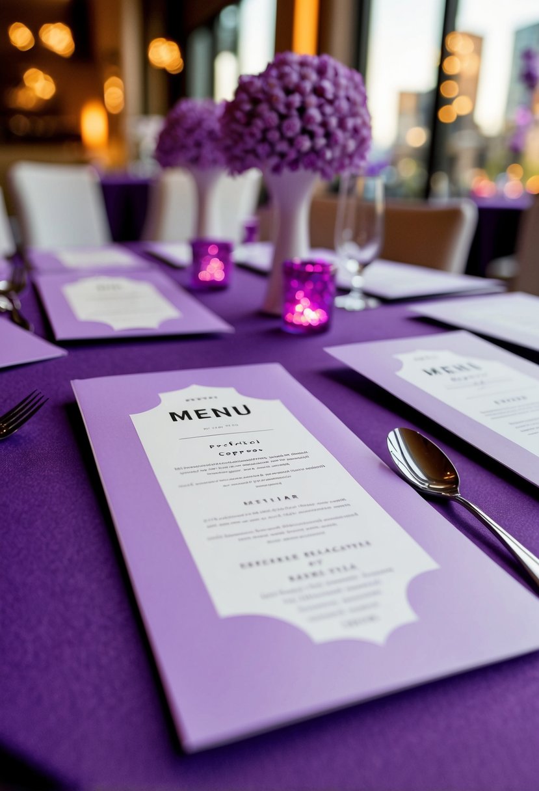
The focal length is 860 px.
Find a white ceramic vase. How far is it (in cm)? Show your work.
Location: (288, 226)
Edges: (275, 314), (297, 170)
Size in the image = sqrt((297 - 275)**2 + (314 - 170)**2) = 146 px
Actual size ~ 16.2 cm
Distance = focal length * actual size / size in the image = 860 * 16.2 / 146 = 95.4 cm
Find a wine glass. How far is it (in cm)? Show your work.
Location: (359, 233)
Edges: (354, 308), (362, 175)
Size in the image = sqrt((362 - 354)**2 + (308 - 175)**2) = 133 px
Actual size ~ 15.3 cm
Distance = focal length * actual size / size in the image = 860 * 15.3 / 133 = 98.9 cm
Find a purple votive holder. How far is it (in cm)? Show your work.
Location: (307, 295)
Edges: (305, 334), (311, 259)
Size in the image = sqrt((311 - 305)**2 + (334 - 259)**2) = 75 px
Actual size ~ 7.5 cm
Distance = focal length * actual size / size in the image = 860 * 7.5 / 75 = 86.0 cm
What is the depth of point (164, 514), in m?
0.549
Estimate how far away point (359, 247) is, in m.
0.988
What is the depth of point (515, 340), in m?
0.815
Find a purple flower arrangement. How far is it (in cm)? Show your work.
Location: (299, 117)
Edges: (221, 127), (367, 109)
Size in the image = sqrt((367 - 221)**2 + (127 - 109)**2) = 147 px
Actual size ~ 15.1 cm
Distance = focal length * actual size / size in the image = 860 * 15.1 / 147 = 88.3 cm
